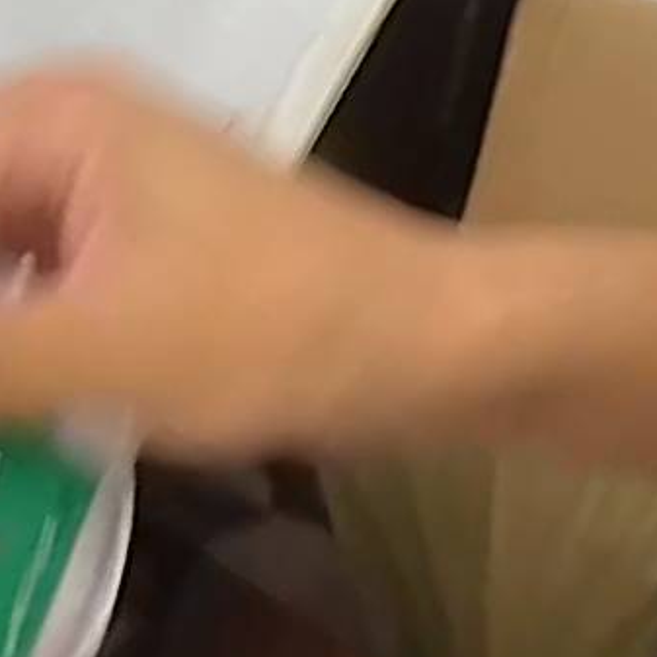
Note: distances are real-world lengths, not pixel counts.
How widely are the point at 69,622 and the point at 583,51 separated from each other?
1.279 ft

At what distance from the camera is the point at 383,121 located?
0.749 m

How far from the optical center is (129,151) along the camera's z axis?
0.227 meters

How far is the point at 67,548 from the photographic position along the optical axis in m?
0.232

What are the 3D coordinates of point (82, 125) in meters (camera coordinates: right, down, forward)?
(-0.047, -0.039, 0.227)

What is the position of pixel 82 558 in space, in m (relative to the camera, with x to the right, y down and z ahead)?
(-0.048, 0.045, 0.233)

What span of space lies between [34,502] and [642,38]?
15.30 inches

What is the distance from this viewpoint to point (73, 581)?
0.758ft

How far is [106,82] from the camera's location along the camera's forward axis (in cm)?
23.4

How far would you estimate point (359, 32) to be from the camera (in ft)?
1.564

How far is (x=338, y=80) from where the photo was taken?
1.507 feet

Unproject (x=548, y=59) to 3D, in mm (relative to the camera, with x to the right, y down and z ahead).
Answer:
(102, -125, 534)

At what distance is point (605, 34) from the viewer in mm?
522

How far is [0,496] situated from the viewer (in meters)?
0.228
